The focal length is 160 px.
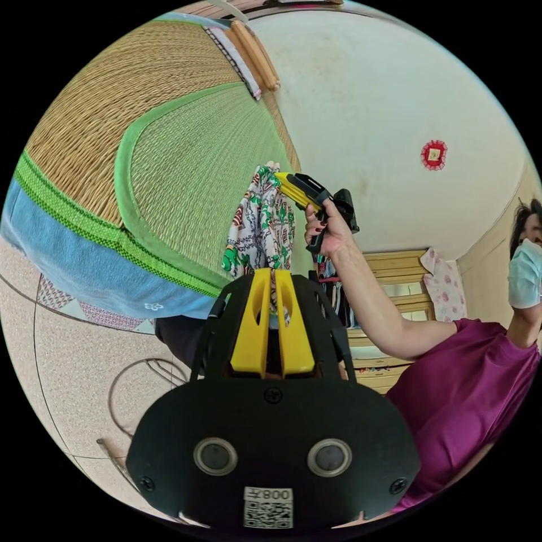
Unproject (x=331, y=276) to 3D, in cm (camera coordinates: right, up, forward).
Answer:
(83.9, -1.9, 222.3)

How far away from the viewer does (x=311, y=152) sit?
1.19 metres

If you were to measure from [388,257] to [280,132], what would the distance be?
8.767ft

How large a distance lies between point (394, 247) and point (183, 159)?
3.24 m

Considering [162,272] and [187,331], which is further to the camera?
[187,331]

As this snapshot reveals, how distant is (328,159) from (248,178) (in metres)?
1.33

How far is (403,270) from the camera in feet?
7.41

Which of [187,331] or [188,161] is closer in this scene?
[188,161]

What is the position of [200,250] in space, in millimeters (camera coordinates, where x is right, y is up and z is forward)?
(-109, 37, 219)

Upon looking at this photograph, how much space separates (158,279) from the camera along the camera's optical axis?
0.544 feet

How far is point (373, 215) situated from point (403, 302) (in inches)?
61.20

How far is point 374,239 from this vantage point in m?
2.27

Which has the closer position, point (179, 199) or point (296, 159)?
point (179, 199)

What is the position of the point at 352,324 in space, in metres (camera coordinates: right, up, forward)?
(0.990, -0.619, 1.821)

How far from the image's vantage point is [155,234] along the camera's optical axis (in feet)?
0.48

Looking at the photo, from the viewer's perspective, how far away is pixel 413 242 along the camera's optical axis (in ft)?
7.01

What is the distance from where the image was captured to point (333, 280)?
2.17m

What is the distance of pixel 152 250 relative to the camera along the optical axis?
0.14 meters

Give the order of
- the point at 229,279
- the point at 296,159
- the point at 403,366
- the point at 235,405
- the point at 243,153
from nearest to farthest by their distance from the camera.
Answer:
the point at 235,405 → the point at 229,279 → the point at 243,153 → the point at 296,159 → the point at 403,366

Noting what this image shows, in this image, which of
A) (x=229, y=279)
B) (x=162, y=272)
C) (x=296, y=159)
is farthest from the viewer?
(x=296, y=159)

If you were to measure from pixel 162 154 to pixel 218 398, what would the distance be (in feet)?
0.87

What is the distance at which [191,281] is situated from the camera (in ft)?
0.65

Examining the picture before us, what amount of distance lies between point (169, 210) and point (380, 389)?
3.09 meters
